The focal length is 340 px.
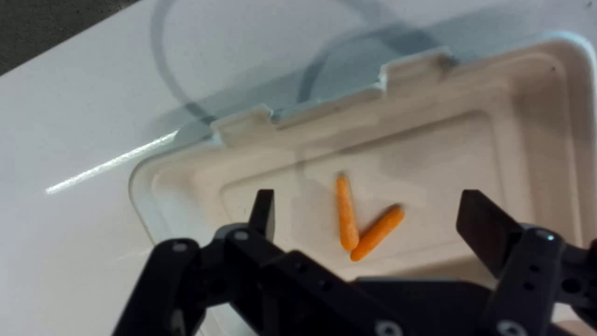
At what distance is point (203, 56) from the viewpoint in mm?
184

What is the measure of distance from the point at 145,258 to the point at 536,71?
0.257m

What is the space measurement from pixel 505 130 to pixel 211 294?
170 mm

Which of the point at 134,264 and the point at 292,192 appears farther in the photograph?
the point at 134,264

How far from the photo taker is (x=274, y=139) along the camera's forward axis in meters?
0.189

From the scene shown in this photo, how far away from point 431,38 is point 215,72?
4.48 inches

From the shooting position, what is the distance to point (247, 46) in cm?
18.0

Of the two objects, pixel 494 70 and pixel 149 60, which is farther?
pixel 149 60

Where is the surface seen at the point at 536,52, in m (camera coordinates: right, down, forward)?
(0.102, -0.051, 0.149)

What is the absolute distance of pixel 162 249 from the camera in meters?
0.106

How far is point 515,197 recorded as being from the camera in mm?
199

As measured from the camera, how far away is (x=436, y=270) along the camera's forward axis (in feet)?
0.726

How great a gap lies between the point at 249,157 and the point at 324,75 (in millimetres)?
63

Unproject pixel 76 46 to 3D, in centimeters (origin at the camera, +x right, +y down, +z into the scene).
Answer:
(-12.2, -6.7, 18.6)

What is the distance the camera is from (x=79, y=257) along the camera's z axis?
24.3 cm

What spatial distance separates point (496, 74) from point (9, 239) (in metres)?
0.324

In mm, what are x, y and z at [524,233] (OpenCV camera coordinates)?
(77, 22, 117)

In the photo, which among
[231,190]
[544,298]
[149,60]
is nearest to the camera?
[544,298]

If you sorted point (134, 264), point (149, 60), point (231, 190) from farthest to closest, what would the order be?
1. point (134, 264)
2. point (231, 190)
3. point (149, 60)

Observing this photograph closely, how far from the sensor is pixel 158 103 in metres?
0.195

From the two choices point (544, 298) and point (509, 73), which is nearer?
point (544, 298)

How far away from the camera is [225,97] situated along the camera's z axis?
0.192m

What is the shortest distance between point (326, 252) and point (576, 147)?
14.4 centimetres
